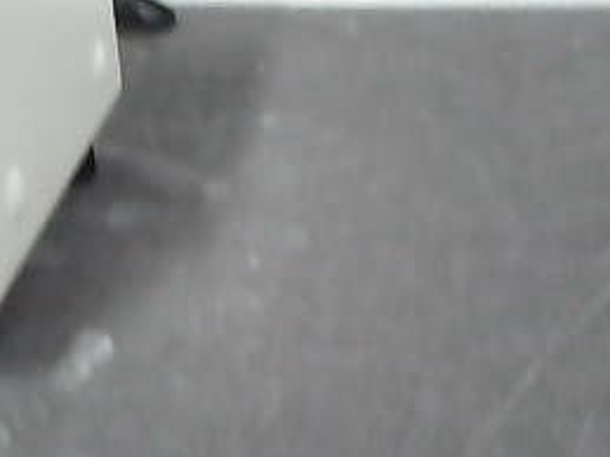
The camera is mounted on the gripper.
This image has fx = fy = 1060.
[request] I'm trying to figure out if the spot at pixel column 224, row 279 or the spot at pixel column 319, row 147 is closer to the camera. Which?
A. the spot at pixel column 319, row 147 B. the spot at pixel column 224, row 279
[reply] B
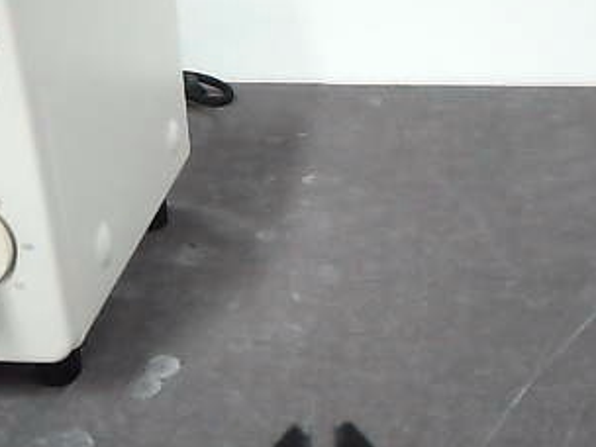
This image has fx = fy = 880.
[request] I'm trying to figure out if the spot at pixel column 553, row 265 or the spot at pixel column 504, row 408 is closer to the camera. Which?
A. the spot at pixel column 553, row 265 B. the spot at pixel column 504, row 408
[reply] B
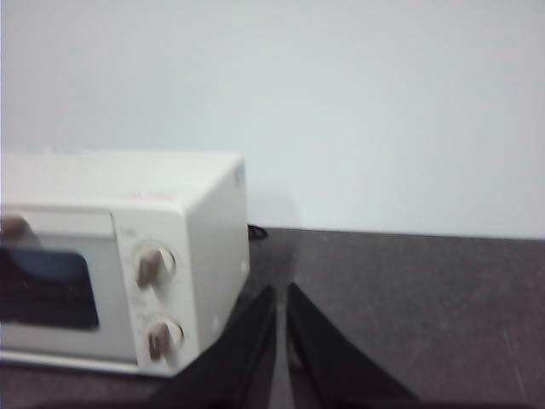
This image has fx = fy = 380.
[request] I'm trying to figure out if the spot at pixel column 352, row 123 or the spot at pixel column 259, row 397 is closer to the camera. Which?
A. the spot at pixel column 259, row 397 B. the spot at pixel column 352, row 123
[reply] A
